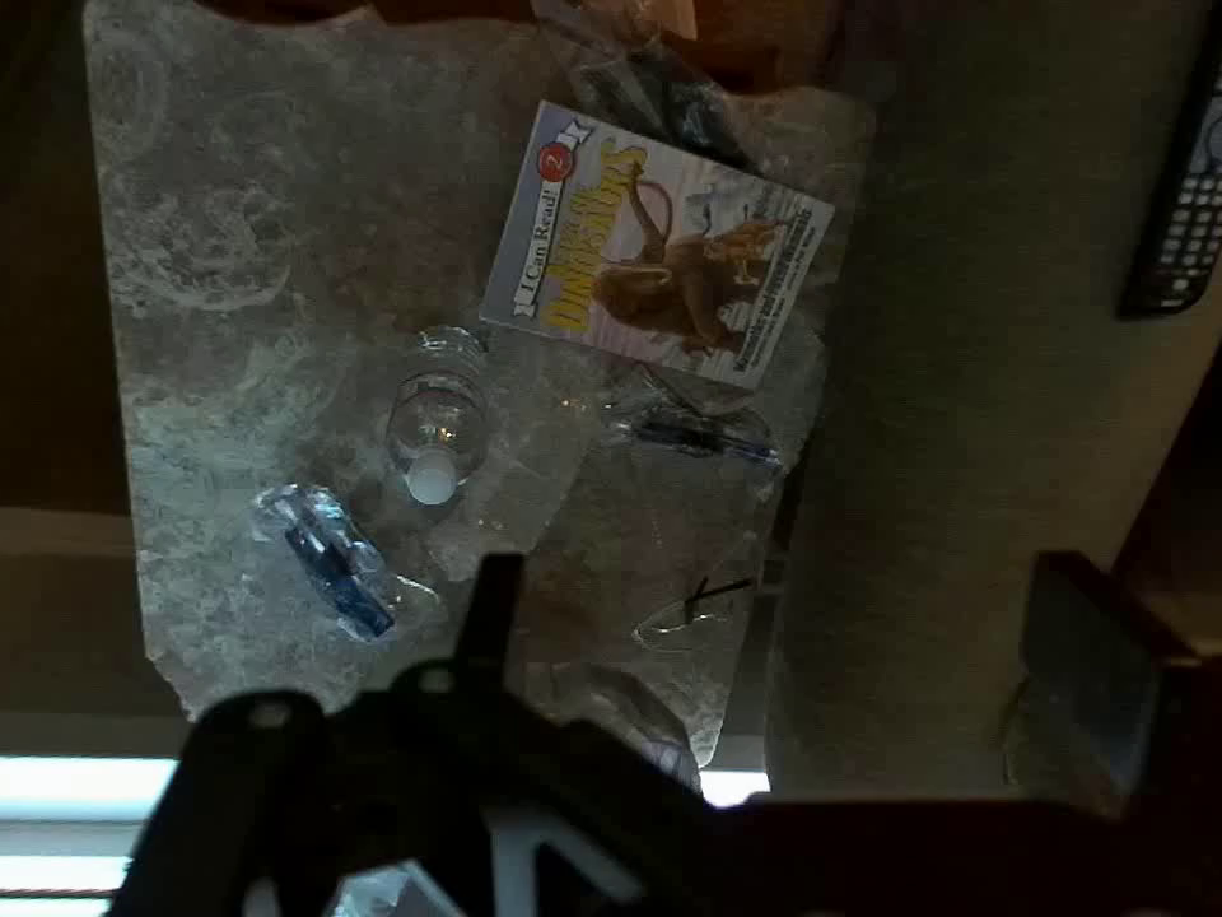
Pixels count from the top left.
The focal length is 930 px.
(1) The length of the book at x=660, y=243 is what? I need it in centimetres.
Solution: 22.3
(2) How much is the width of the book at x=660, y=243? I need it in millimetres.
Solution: 151
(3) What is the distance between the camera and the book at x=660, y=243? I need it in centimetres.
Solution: 67.4
